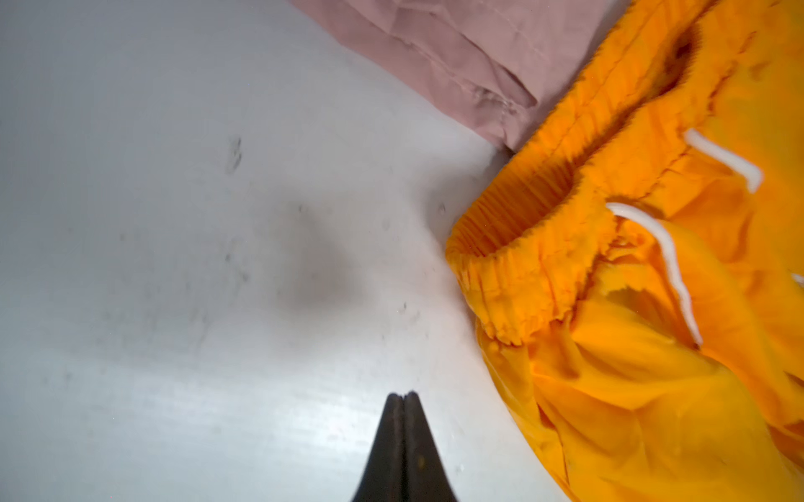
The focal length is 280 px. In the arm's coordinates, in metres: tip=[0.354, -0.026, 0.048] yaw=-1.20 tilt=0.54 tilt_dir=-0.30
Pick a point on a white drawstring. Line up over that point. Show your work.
White drawstring: pixel (626, 211)
Where the gripper would land: (367, 357)
Offset right in the picture ≈ 0.131 m
Offset up in the picture ≈ 0.064 m
Picture right, in the arm's axes = (cos(yaw), sin(yaw)) = (cos(-1.20), sin(-1.20)) = (0.362, -0.932)
Picture up, in the arm's axes = (-sin(yaw), cos(yaw)) = (0.932, 0.362)
Move = offset right × picture right + offset up × picture up = 0.131 × (0.362, -0.932) + 0.064 × (0.932, 0.362) = (0.107, -0.099) m
Goal = tip + move = (0.354, -0.026) + (0.107, -0.099) = (0.461, -0.125) m
Distance to move = √(0.107² + (-0.099)²) = 0.146 m
Already lined up (within 0.02 m)? 0.146 ≥ 0.02, so no
